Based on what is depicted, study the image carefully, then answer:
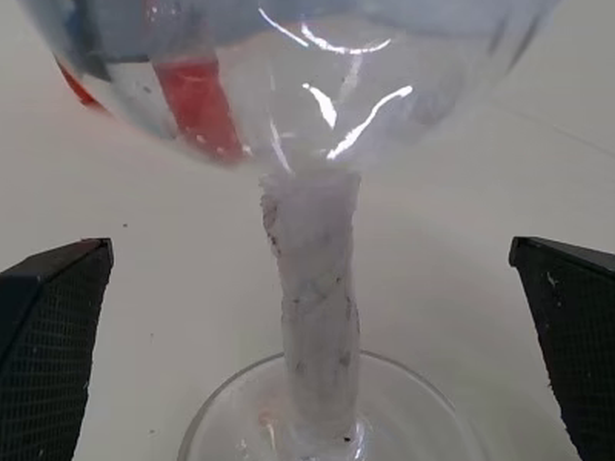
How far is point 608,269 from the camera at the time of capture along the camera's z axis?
3.19 inches

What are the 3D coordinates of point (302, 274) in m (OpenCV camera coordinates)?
(-0.001, 0.006, 0.089)

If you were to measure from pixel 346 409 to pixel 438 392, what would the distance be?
38 mm

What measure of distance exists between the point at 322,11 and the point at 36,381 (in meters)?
0.098

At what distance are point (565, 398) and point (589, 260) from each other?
0.069 feet

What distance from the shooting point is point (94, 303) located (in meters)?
0.092

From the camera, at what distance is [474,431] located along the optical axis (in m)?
0.152

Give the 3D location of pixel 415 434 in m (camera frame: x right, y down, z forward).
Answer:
(0.026, 0.050, 0.153)

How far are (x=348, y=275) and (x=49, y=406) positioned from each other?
0.047 meters

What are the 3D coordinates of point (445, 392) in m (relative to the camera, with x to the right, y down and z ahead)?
(0.034, 0.041, 0.159)

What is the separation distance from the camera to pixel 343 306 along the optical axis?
0.325ft

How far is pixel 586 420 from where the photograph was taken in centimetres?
8.6

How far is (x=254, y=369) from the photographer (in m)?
0.166

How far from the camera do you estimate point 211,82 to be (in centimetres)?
11.6

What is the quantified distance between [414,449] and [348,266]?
74 millimetres

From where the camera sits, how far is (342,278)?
0.312ft

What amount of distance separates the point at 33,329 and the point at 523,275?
7.5 cm

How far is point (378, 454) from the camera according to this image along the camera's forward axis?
0.150m
